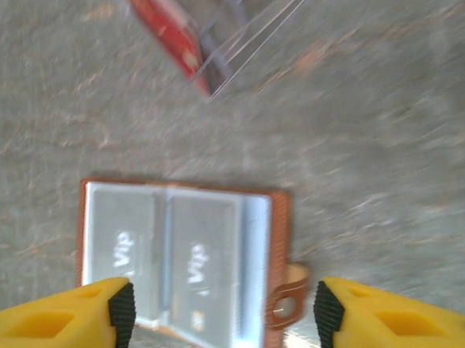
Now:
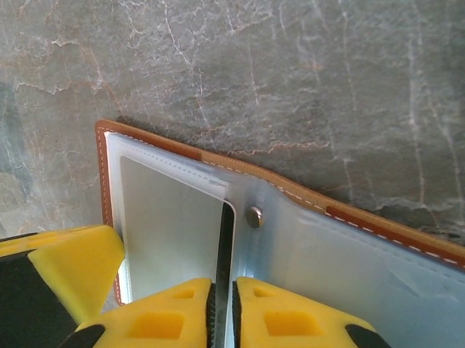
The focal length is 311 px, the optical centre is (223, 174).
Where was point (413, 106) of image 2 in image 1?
[245, 164]
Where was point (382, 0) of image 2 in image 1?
[236, 131]
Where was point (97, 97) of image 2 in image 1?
[101, 151]
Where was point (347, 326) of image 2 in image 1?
on the gripper
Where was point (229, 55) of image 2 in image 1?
[182, 140]
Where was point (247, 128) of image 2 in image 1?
[187, 170]
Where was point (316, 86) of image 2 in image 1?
[215, 155]
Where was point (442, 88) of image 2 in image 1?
[252, 159]
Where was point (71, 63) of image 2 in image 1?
[85, 130]
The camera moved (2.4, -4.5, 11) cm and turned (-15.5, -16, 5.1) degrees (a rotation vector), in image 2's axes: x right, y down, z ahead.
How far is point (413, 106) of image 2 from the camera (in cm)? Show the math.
Match in image 1: (245, 164)
Lens distortion: small
Without the rotation = (245, 164) rotated by (15.5, 16, -5.1) degrees = (335, 67)
Shift in x = 335 - 413 = -78 px
Pixels from centre = 335 - 223 = 112 px
Depth = (focal length · move right - pixels from centre · move ahead) / shift = (311 · 2.4 - 112 · 11) / (-78) = (746.4 - 1232) / (-78) = -485.6 / (-78) = 6.2 cm
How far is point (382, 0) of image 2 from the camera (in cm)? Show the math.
Match in image 1: (236, 131)
Lens distortion: small
Without the rotation = (236, 131) rotated by (15.5, 16, -5.1) degrees = (323, 29)
Shift in x = 323 - 382 = -59 px
Pixels from centre = 323 - 223 = 100 px
Depth = (focal length · move right - pixels from centre · move ahead) / shift = (311 · 2.4 - 100 · 11) / (-59) = (746.4 - 1100) / (-59) = -353.6 / (-59) = 6.0 cm
